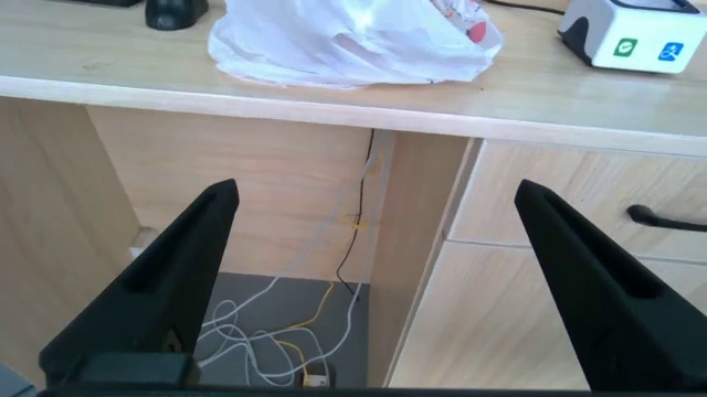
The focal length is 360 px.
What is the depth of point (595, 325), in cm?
8.9
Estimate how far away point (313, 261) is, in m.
1.172
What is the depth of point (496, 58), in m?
0.377
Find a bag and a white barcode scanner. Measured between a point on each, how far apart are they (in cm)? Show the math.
Bag: pixel (315, 43), depth ≈ 28.5 cm
White barcode scanner: pixel (634, 34), depth ≈ 35.5 cm
Difference across the image ≈ 31.0 cm
Depth difference = 35.5 − 28.5 = 7.0 cm
Distance = √(difference across the image² + depth difference²) = √(31.0² + 7.0²) = 31.8 cm
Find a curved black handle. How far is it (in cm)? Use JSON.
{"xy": [642, 214], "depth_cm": 33.6}
